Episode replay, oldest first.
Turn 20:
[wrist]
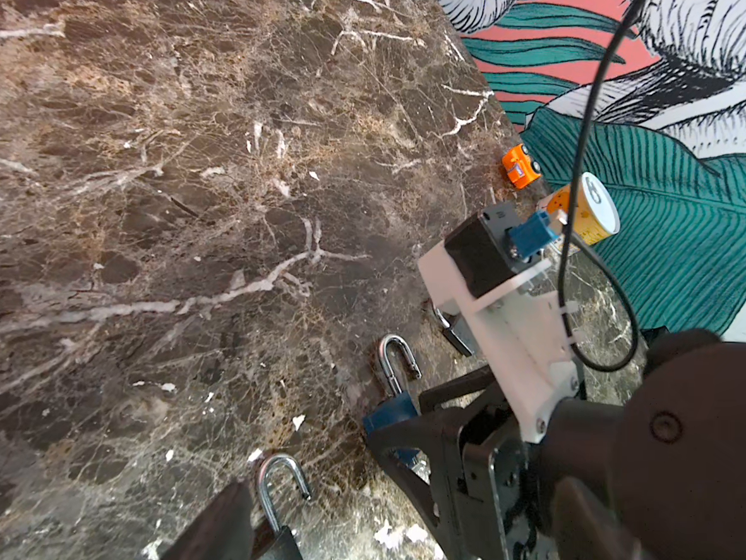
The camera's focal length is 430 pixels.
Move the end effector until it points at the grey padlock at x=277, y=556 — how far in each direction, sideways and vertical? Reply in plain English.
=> Lining the jaws up with the grey padlock at x=277, y=556 requires a translation of 2.2 in left and 4.6 in down.
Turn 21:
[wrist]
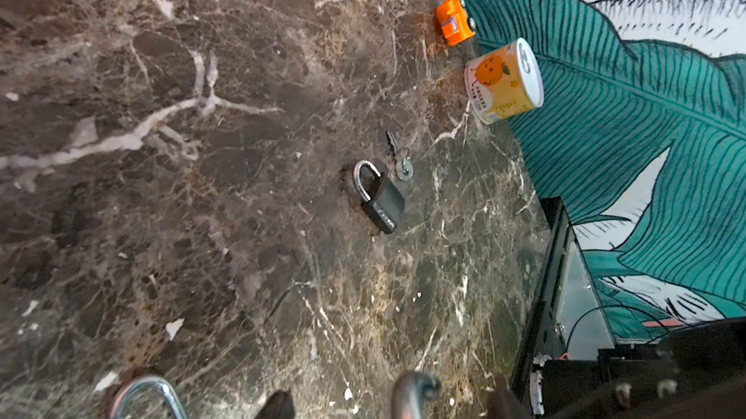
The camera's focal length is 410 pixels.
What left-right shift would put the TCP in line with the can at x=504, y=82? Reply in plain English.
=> The off-center distance of the can at x=504, y=82 from the gripper centerline is 5.2 in right.
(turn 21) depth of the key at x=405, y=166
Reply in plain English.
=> The key at x=405, y=166 lies at roughly 12.9 in from the camera.
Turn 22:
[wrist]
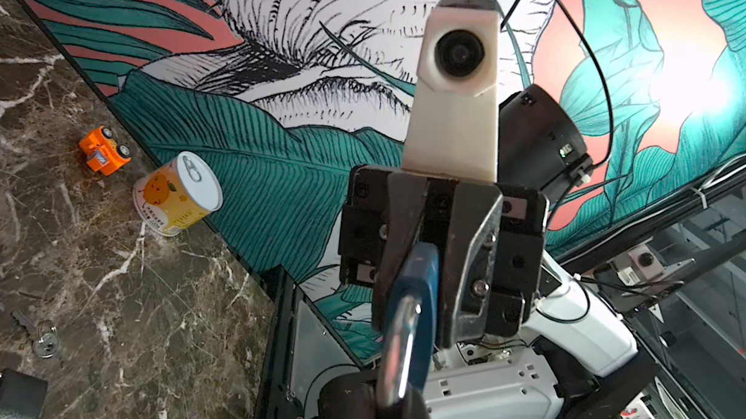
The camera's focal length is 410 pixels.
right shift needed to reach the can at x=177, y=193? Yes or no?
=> no
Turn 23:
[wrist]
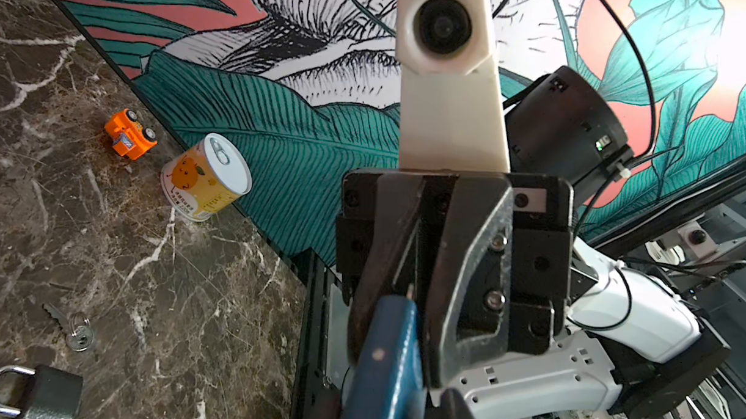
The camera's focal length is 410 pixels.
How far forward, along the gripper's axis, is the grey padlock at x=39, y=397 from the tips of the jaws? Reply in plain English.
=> The gripper's remaining advance to be level with the grey padlock at x=39, y=397 is 4.2 in.
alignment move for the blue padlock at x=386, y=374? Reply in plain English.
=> Before approaching the blue padlock at x=386, y=374, the arm must first move 0.0 in right and 0.5 in up.
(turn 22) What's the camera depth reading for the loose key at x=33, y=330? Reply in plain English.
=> Relative to the camera, the loose key at x=33, y=330 sits at a depth of 12.0 in.
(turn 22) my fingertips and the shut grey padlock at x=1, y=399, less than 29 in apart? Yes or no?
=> yes
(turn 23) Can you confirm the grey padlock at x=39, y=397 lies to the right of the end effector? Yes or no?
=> no
